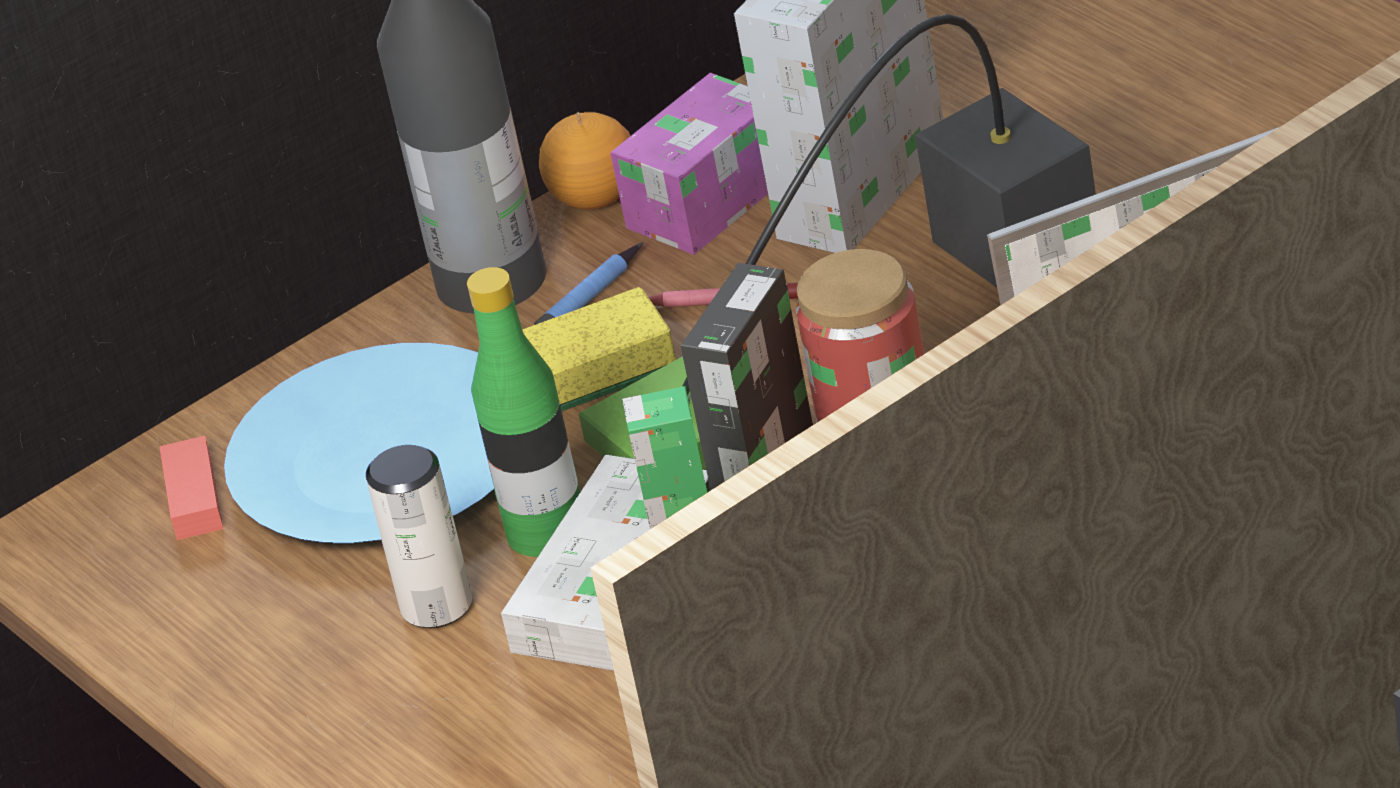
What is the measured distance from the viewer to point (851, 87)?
3864 mm

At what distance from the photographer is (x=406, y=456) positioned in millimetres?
3591

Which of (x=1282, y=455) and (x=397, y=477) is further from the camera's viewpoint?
(x=397, y=477)

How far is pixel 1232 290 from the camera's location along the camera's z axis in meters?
3.041

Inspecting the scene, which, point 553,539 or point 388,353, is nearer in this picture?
point 553,539

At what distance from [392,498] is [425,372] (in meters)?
0.313

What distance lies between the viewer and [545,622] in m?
3.576

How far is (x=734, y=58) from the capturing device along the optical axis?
14.963 feet

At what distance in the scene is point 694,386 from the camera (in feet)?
11.810

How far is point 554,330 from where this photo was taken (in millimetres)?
3840

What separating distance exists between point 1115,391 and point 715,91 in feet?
3.388

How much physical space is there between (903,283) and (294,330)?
0.883m

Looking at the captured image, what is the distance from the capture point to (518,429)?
3619 mm

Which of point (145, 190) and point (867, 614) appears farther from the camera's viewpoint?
point (145, 190)

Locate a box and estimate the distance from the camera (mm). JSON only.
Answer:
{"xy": [692, 166], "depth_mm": 3915}

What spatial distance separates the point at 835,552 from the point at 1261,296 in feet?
1.100

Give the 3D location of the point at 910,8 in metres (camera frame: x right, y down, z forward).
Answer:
(0.162, -0.297, 3.916)

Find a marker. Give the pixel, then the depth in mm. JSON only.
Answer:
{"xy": [592, 284], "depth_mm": 3919}

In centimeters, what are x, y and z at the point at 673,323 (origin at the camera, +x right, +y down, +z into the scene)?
(-2.0, -5.4, 388.7)
